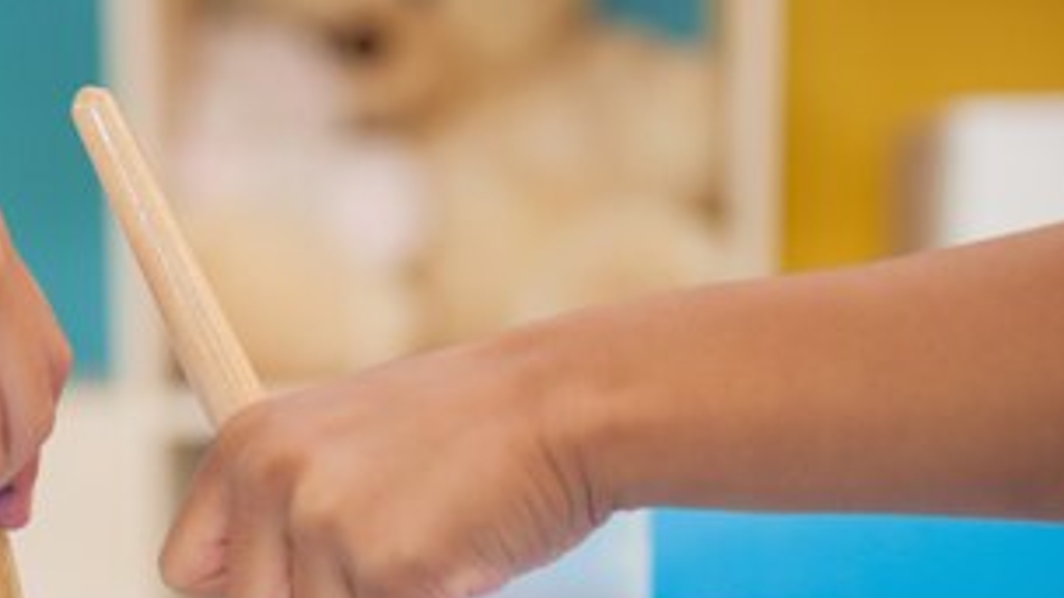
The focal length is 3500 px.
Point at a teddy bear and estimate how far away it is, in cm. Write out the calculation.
Location: (435, 117)
Edges: (190, 61), (715, 180)
Span in pixels = sqrt((715 - 190)^2 + (180 - 61)^2) = 538 px
Physical span ≈ 31.7 cm
Depth = focal length * physical span / span in pixels = 3500 * 31.7 / 538 = 206.2 cm
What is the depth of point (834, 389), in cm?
81.4
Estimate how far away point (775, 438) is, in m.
0.819
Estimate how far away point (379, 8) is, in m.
2.085
